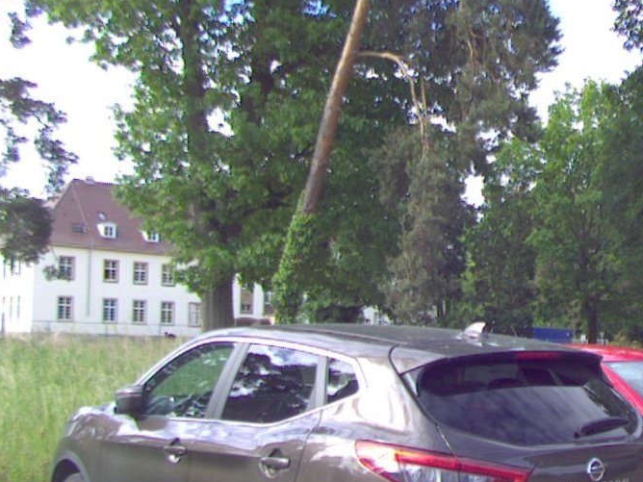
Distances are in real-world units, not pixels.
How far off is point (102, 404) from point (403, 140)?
2260 centimetres

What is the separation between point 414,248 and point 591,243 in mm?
34981

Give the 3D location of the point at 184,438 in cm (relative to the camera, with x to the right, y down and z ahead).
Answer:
(-66, 94, 483)

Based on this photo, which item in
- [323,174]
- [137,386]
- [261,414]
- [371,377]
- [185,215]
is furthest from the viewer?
[185,215]

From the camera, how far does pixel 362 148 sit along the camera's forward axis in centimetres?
2853

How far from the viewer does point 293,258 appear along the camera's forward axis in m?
29.3

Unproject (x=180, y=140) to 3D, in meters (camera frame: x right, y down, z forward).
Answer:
(-4.22, -2.94, 31.37)

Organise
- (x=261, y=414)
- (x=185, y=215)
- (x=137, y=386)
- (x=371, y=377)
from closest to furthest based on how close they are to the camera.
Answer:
(x=371, y=377), (x=261, y=414), (x=137, y=386), (x=185, y=215)

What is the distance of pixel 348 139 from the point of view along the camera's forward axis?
30.1 meters

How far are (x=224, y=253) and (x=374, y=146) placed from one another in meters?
6.66

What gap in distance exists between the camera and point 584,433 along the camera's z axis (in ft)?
12.2

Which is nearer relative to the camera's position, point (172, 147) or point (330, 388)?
point (330, 388)

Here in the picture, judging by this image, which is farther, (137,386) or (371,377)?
(137,386)

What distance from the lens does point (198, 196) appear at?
32019 mm

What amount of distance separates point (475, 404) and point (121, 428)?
244 centimetres

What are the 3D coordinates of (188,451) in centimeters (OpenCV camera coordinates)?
(-63, 99, 474)

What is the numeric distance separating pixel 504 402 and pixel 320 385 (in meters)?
0.78

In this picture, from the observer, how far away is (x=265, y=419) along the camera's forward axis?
4.44m

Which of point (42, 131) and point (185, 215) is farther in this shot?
point (42, 131)

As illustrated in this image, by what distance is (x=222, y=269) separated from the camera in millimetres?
32636

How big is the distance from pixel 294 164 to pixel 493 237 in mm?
28927

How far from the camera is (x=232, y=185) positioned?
97.8ft

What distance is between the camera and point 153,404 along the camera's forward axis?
536 centimetres
